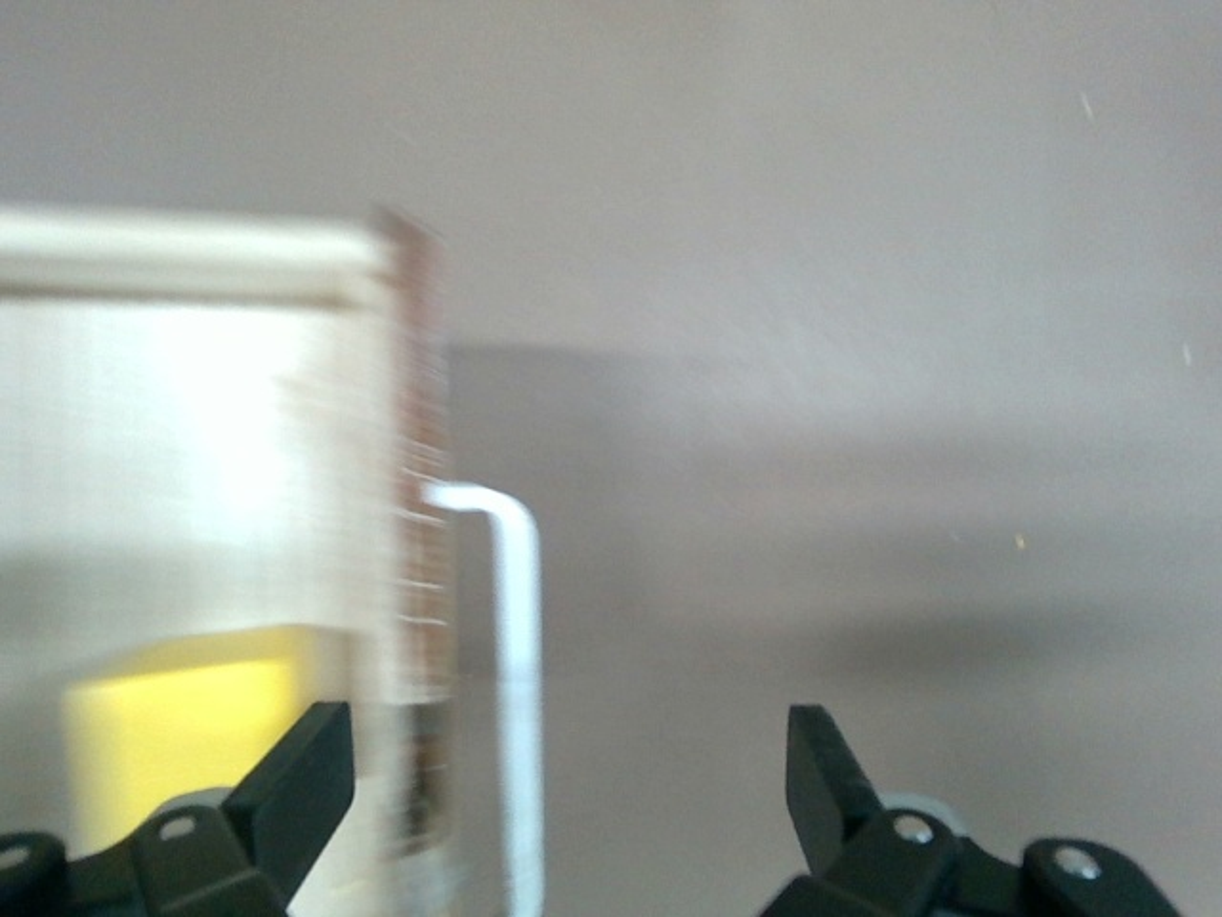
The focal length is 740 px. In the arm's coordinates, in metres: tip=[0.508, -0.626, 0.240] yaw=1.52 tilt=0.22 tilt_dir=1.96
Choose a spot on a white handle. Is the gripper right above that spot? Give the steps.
White handle: at (516, 535)
Where the gripper would land: (511, 585)
Error right in the image ~ 0.004 m
Error up in the image ~ 0.026 m
Image right, in the arm's axes = (cos(yaw), sin(yaw)) = (cos(1.52), sin(1.52)) = (0.051, 0.999)
Image up, in the arm's axes = (-sin(yaw), cos(yaw)) = (-0.999, 0.051)
Move = error right * image right + error up * image up = 0.004 * (0.051, 0.999) + 0.026 * (-0.999, 0.051) = (-0.026, 0.005) m
Goal = tip + move = (0.508, -0.626) + (-0.026, 0.005) = (0.482, -0.621) m
Distance to move = sqrt((-0.026)**2 + 0.005**2) = 0.026 m
Lined up (within 0.02 m)? 0.026 >= 0.02, so no
